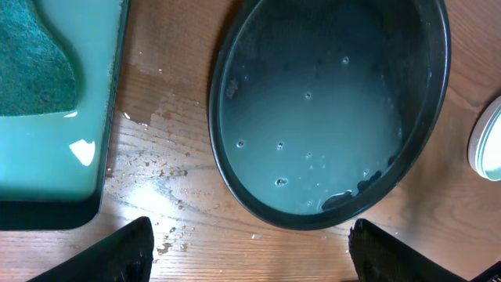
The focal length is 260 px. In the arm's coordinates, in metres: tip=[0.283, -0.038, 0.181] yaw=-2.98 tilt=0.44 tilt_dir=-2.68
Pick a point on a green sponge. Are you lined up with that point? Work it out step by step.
Green sponge: pixel (35, 63)
Going straight down, the gripper lands at: (177, 118)
Error right in the image ≈ -0.103 m
Error up in the image ≈ 0.054 m
Image right, in the arm's axes = (cos(yaw), sin(yaw)) = (cos(-2.98), sin(-2.98)) = (-0.987, -0.161)
Image up, in the arm's axes = (-sin(yaw), cos(yaw)) = (0.161, -0.987)
Move = error right × image right + error up × image up = -0.103 × (-0.987, -0.161) + 0.054 × (0.161, -0.987) = (0.110, -0.037) m
New position = tip + move = (0.283, -0.038) + (0.110, -0.037) = (0.393, -0.075) m
Length of the move = √(0.110² + (-0.037)²) = 0.116 m
Lined up (within 0.02 m)? 0.116 ≥ 0.02, so no
